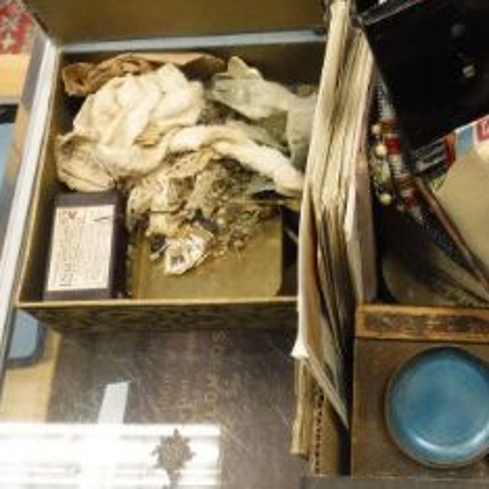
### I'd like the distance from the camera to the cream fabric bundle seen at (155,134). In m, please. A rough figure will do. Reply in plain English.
The cream fabric bundle seen at (155,134) lies at roughly 0.83 meters from the camera.

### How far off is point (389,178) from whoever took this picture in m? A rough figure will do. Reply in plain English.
The distance between the lens and point (389,178) is 0.77 meters.

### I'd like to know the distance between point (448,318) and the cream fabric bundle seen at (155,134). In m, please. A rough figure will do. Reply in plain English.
Taking depth into account, point (448,318) and the cream fabric bundle seen at (155,134) are 0.26 meters apart.

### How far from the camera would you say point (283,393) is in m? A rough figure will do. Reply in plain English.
The z-distance from the camera to point (283,393) is 0.82 meters.

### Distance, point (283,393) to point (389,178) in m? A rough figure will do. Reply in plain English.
Point (283,393) and point (389,178) sit about 0.17 meters from each other.

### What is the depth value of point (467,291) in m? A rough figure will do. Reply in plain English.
The range from the camera to point (467,291) is 0.79 meters.

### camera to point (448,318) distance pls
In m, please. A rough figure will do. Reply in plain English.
The distance from the camera to point (448,318) is 0.73 meters.

